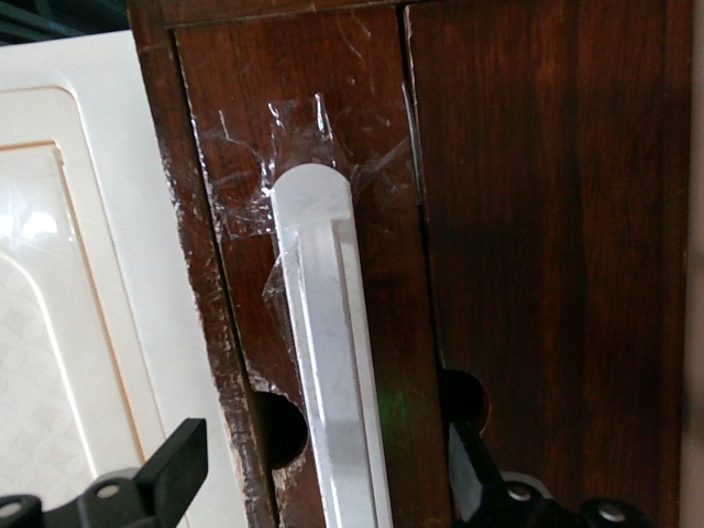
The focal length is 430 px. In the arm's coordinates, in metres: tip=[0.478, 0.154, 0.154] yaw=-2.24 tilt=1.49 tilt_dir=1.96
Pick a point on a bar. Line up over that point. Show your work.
Bar: pixel (330, 363)
Where the gripper would land: (374, 397)
Offset right in the picture ≈ -0.013 m
Offset up in the picture ≈ 0.027 m
Picture right, in the arm's axes = (cos(yaw), sin(yaw)) = (cos(-2.24), sin(-2.24)) = (-0.620, -0.784)
Picture up, in the arm's axes = (-sin(yaw), cos(yaw)) = (0.784, -0.620)
Move = offset right · picture right + offset up · picture up = -0.013 · (-0.620, -0.784) + 0.027 · (0.784, -0.620) = (0.029, -0.007) m
New position = tip + move = (0.478, 0.154) + (0.029, -0.007) = (0.507, 0.147) m
Length of the move = √(0.029² + (-0.007)²) = 0.030 m
Lined up before the move (within 0.02 m)? 0.030 ≥ 0.02, so no
